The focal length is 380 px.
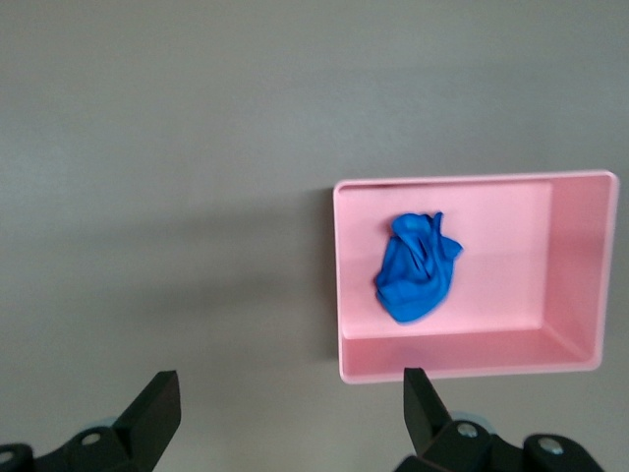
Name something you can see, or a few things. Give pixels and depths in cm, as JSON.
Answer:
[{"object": "bin", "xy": [580, 265], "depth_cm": 48.5}, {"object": "wad", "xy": [417, 267], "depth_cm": 49.4}]

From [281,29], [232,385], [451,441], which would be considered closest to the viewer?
[451,441]

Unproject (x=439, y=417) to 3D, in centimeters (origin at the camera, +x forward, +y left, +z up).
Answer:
(11.4, -3.7, -5.4)

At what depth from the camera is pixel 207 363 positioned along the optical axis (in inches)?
21.82

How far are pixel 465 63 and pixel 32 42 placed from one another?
1.781 feet

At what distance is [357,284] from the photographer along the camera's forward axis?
1.765 ft

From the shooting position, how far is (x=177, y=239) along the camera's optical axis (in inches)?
20.41

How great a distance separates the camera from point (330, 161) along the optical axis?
1.654ft

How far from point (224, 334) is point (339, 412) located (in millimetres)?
211

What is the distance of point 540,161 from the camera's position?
1.678ft

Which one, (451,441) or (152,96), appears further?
(152,96)

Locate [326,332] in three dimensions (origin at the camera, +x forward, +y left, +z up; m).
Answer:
(0.551, -0.014, -0.138)

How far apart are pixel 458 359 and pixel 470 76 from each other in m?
0.367

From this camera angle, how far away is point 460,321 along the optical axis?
1.816ft

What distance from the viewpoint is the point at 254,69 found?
1.573 feet

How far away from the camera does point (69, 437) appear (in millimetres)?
571

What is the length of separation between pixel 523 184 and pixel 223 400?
0.530 meters
